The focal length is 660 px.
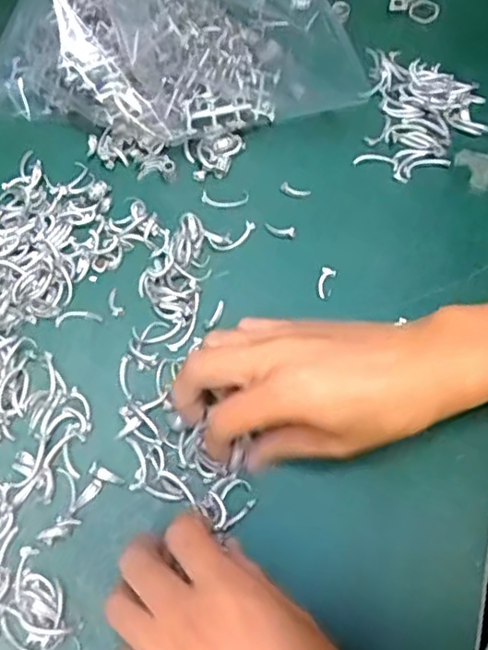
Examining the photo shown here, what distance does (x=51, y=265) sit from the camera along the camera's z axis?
1.333 ft

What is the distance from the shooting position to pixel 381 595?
330mm

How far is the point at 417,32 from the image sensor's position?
49.0cm

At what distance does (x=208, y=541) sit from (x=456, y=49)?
0.39 meters

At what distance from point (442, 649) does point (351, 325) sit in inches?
6.15

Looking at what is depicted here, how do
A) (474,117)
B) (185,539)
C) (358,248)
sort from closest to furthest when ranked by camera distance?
(185,539)
(358,248)
(474,117)

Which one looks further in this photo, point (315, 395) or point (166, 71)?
point (166, 71)

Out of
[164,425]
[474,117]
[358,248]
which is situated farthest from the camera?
[474,117]

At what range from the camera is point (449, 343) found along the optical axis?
1.003 feet

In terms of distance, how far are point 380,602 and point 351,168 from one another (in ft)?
0.86

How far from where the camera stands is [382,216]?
0.42 metres

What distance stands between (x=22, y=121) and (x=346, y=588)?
0.37m

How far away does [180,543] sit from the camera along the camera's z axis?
28.7 cm

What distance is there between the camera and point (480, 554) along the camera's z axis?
0.33 meters

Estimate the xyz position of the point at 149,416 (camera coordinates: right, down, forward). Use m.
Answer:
(-0.052, 0.050, 0.363)

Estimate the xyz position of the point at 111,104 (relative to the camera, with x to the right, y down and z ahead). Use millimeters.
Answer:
(-91, -151, 440)

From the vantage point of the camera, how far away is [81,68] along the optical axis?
43.0cm

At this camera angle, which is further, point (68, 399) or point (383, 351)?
point (68, 399)

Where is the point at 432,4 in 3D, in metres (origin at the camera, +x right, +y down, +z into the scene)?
(0.144, -0.246, 0.498)

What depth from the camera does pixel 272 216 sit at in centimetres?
42.2

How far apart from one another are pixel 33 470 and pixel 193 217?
18.1 cm

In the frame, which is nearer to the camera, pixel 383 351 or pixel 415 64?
pixel 383 351

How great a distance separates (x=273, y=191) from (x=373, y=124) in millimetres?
90
